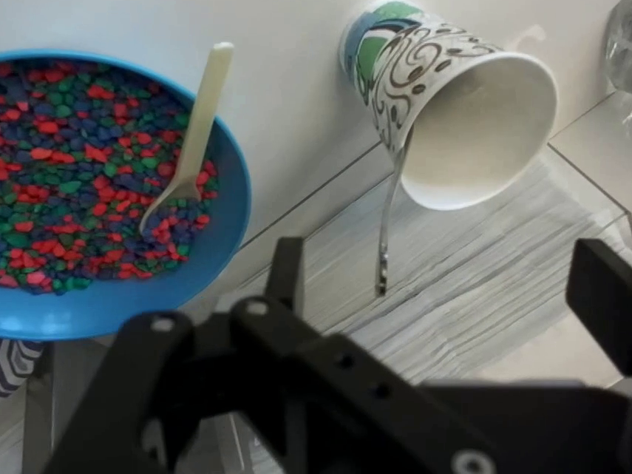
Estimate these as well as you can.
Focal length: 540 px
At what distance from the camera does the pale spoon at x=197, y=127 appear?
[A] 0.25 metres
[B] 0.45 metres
[A]
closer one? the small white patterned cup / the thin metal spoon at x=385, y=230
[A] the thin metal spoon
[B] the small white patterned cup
[B]
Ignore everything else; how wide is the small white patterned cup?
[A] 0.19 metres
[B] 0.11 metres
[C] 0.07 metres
[B]
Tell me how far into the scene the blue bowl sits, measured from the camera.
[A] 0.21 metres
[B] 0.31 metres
[B]
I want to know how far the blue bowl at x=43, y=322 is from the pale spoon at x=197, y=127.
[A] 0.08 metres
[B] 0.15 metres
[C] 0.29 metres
[B]
